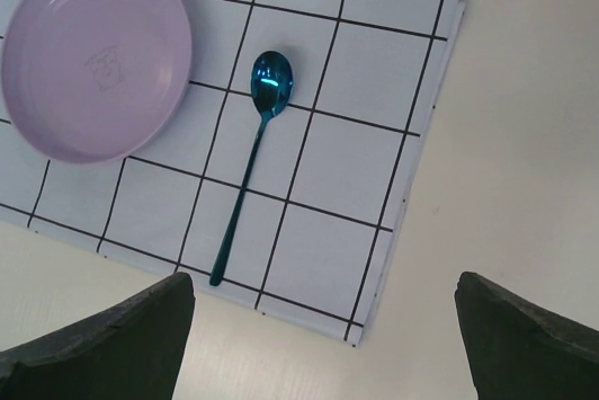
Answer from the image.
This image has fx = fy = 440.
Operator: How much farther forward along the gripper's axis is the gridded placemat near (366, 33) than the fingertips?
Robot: 28.8 cm
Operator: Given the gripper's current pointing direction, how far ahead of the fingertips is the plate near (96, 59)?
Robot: 31.4 cm
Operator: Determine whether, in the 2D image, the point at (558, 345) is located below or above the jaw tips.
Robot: below
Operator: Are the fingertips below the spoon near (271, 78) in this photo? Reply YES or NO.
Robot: YES
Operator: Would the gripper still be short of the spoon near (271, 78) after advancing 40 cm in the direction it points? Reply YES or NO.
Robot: NO
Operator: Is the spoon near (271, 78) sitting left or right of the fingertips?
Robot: left
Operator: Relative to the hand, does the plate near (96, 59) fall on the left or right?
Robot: left
